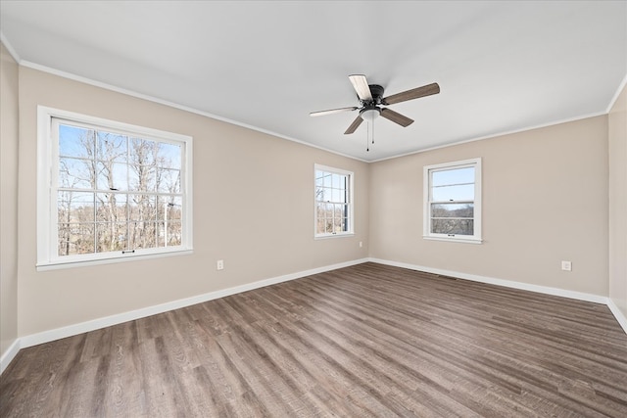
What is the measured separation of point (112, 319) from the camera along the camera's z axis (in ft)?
8.13

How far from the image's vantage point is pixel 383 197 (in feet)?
18.2

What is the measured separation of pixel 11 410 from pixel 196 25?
8.98ft

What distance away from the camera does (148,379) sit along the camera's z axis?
1691 mm

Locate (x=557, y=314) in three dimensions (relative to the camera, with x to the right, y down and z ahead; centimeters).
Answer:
(287, 124, 276)

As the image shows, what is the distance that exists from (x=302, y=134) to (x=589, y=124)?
4.01 meters

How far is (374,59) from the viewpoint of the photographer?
203cm

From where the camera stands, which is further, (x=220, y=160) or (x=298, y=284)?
(x=298, y=284)

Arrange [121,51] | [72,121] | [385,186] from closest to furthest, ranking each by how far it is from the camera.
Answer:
1. [121,51]
2. [72,121]
3. [385,186]

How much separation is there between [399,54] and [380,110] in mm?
577

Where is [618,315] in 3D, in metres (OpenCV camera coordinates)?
(3.36, 1.18, 2.59)

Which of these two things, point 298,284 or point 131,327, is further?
point 298,284

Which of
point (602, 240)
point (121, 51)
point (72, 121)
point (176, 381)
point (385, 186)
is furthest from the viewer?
point (385, 186)

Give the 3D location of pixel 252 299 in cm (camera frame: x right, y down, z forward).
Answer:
(-84, 124, 324)

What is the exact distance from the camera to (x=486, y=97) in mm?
2689

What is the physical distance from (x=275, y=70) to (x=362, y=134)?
2.06m

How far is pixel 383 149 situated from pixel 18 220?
5009 millimetres

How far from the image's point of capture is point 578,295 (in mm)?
3244

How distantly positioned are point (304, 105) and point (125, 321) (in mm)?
3177

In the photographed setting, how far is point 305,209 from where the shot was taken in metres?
4.45

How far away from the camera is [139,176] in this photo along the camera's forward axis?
9.05ft

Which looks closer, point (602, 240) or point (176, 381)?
point (176, 381)

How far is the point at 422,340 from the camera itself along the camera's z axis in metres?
2.21
